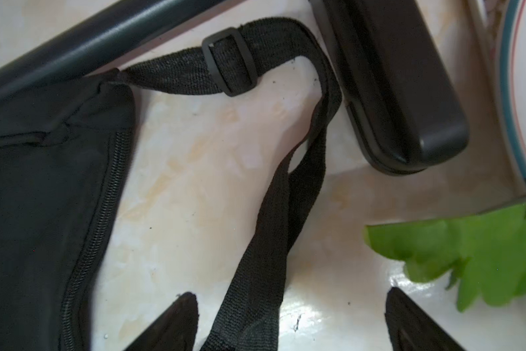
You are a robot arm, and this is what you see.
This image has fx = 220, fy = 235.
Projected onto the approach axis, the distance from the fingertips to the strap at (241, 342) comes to 1 centimetre.
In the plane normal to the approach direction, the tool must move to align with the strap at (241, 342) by 3 centimetres left and 5 centimetres down.
